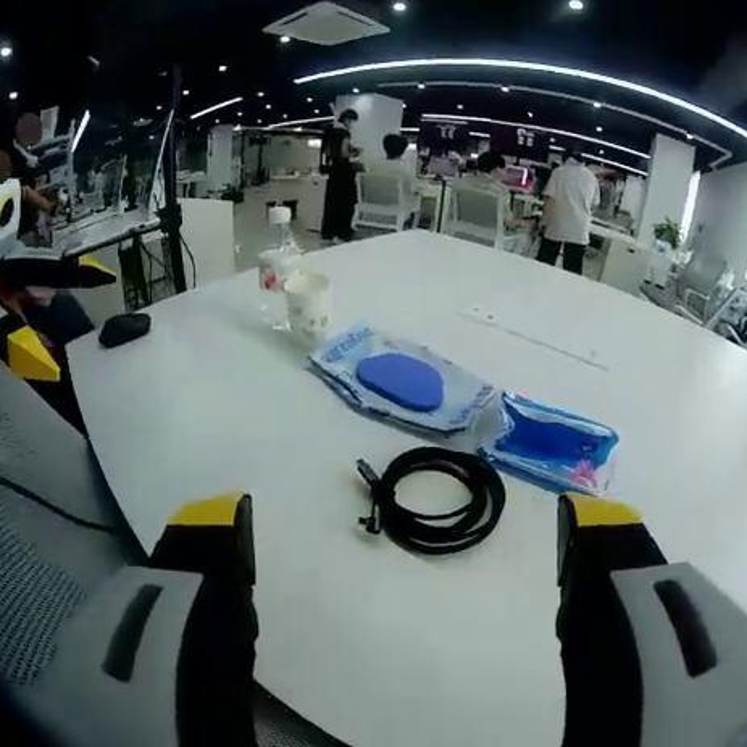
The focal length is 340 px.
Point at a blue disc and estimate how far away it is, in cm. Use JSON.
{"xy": [408, 383], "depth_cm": 38.4}
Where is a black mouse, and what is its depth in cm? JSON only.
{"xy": [121, 328], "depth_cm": 39.4}
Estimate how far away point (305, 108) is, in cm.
427.6
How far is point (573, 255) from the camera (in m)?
2.483
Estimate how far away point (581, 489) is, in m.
0.272
